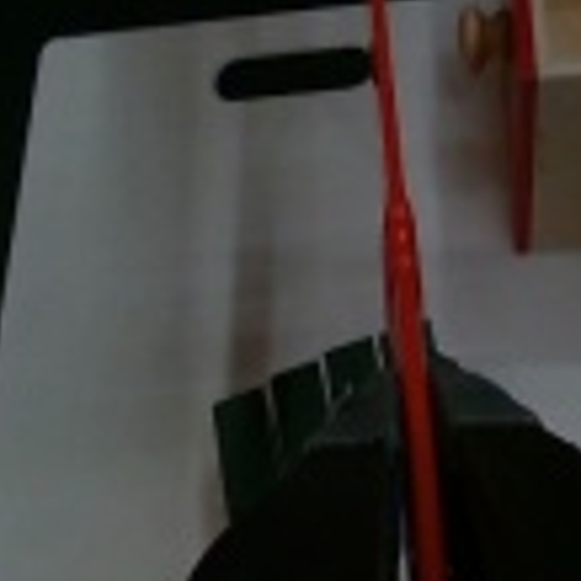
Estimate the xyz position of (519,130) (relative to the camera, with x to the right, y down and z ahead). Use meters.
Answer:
(0.090, -0.047, 0.321)

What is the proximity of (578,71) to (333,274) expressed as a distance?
0.452 feet

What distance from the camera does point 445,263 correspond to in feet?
1.23

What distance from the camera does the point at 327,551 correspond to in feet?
0.28

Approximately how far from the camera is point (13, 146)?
1.470 feet

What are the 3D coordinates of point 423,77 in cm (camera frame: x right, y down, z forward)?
(6.8, -8.1, 42.1)

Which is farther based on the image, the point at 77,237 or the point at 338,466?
the point at 77,237

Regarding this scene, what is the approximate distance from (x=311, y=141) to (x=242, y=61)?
5.8 cm

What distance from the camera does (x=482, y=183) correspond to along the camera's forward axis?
0.39m

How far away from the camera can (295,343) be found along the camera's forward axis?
0.37 metres

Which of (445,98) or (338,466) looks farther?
(445,98)

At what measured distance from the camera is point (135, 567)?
1.126 ft

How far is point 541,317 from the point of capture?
0.36 m

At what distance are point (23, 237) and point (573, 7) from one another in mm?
282

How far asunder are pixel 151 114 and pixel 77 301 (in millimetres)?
87

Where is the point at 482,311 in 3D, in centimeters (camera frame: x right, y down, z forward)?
(8.5, 0.7, 36.3)

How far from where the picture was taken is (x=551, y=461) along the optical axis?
9.9 cm

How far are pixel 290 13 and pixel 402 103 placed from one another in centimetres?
8.0

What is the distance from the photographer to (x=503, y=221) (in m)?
0.38

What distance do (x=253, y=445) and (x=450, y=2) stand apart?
223mm
